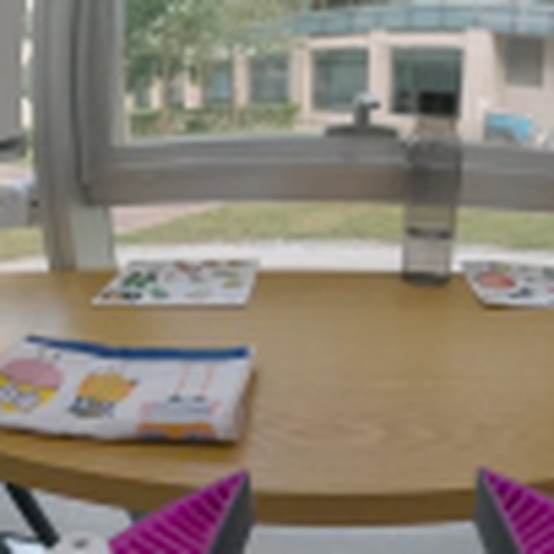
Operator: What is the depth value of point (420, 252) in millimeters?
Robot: I'd say 592 mm.
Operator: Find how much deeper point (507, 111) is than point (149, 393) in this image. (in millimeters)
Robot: Point (507, 111) is 260 mm farther back.
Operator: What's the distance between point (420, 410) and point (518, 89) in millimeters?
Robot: Estimated: 555 mm.
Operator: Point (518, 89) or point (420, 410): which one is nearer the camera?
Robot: Closer: point (420, 410)
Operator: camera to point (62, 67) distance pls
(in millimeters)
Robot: It's 628 mm away.
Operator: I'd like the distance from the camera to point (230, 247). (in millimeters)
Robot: It's roughly 838 mm from the lens.
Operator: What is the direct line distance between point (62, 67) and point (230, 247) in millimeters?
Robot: I get 428 mm.
